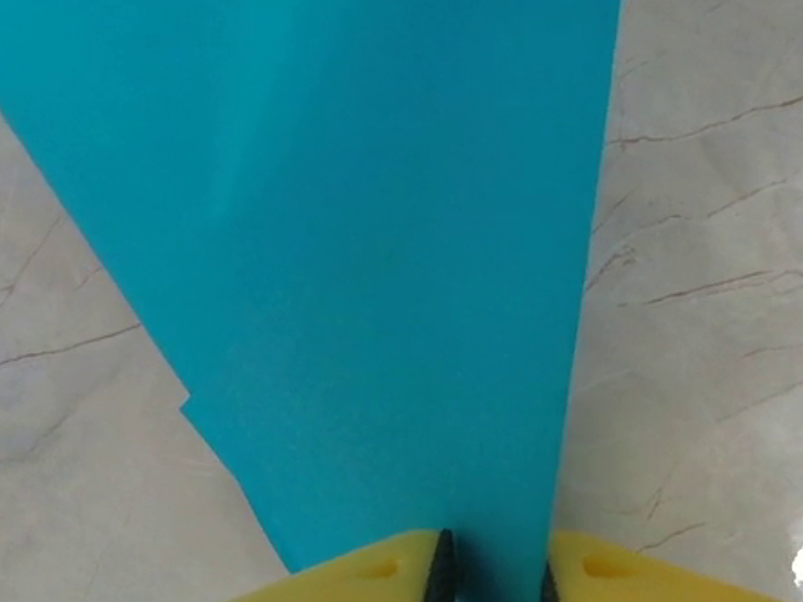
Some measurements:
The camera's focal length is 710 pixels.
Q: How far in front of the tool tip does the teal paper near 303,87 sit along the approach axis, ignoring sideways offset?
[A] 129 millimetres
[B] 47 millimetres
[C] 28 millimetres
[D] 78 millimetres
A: [B]
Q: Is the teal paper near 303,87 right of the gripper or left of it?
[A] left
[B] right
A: [A]
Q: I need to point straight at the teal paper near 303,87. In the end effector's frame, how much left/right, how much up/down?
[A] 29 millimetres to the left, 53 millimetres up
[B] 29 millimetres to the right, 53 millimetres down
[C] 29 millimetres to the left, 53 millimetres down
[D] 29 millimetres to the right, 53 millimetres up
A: [A]
